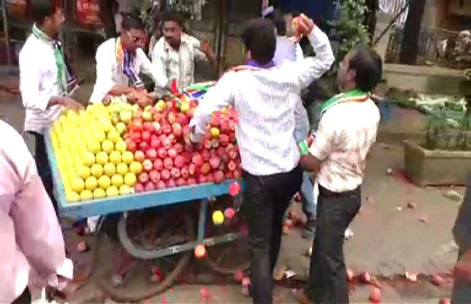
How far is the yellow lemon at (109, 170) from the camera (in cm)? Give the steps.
Endpoints: (109, 162), (109, 176)
Real span ≈ 8.6 cm
Span in the image = 176 − 162 = 14 px
Focal length ≈ 550 px
Depth = focal length × real span / span in the image = 550 × 8.6 / 14 = 337.9 cm
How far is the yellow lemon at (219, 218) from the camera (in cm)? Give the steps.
Endpoints: (218, 210), (218, 225)
Real span ≈ 10.0 cm
Span in the image = 225 − 210 = 15 px
Depth = focal length × real span / span in the image = 550 × 10.0 / 15 = 366.7 cm
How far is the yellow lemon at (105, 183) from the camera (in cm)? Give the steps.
Endpoints: (104, 175), (104, 189)
Real span ≈ 8.8 cm
Span in the image = 189 − 175 = 14 px
Depth = focal length × real span / span in the image = 550 × 8.8 / 14 = 345.7 cm
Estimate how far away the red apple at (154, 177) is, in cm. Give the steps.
Endpoints: (154, 169), (154, 183)
Real span ≈ 8.7 cm
Span in the image = 183 − 169 = 14 px
Depth = focal length × real span / span in the image = 550 × 8.7 / 14 = 341.8 cm
